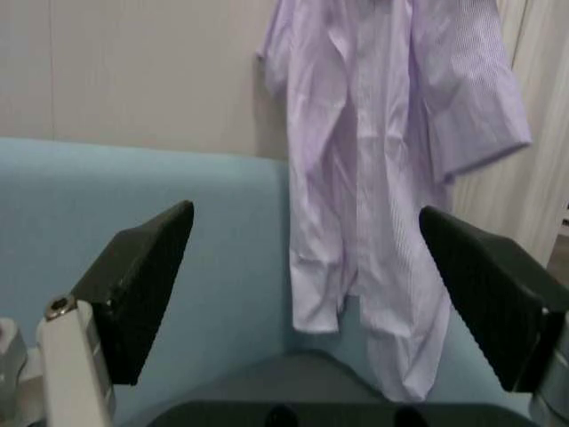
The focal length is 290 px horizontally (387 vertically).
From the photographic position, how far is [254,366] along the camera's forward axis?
0.73 m

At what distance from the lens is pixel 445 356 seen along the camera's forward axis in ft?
1.70

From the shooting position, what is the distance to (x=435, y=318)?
521 millimetres

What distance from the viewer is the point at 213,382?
67.4 cm

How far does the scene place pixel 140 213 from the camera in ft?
1.68

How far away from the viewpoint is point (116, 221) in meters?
0.49

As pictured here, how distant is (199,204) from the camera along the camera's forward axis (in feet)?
1.94

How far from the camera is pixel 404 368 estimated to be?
1.746 ft
